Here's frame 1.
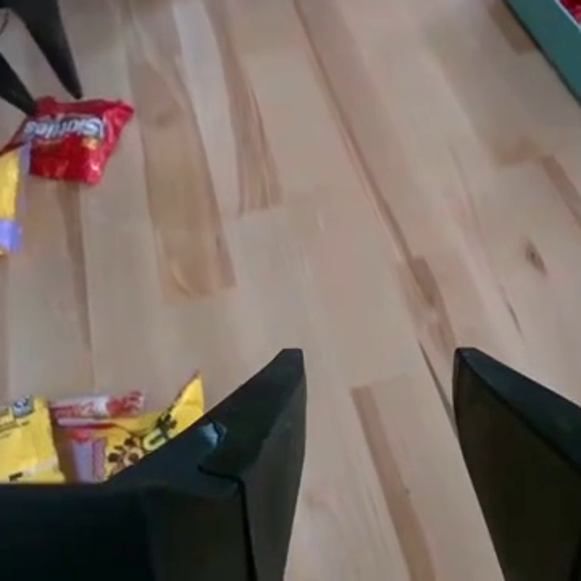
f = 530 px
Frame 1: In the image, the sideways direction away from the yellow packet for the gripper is right.
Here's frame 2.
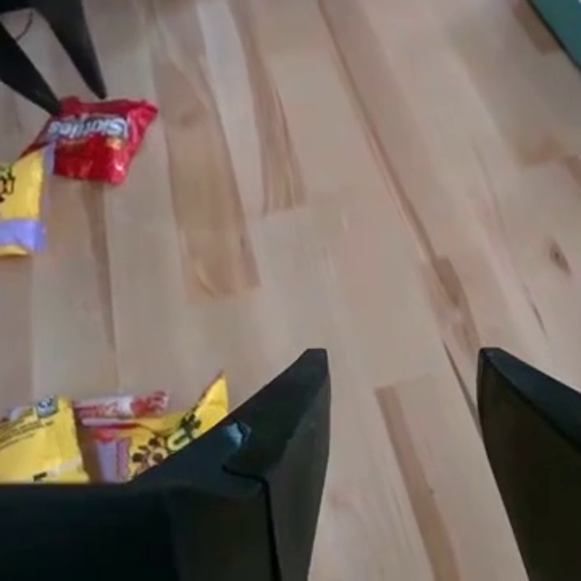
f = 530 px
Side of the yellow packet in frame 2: left.
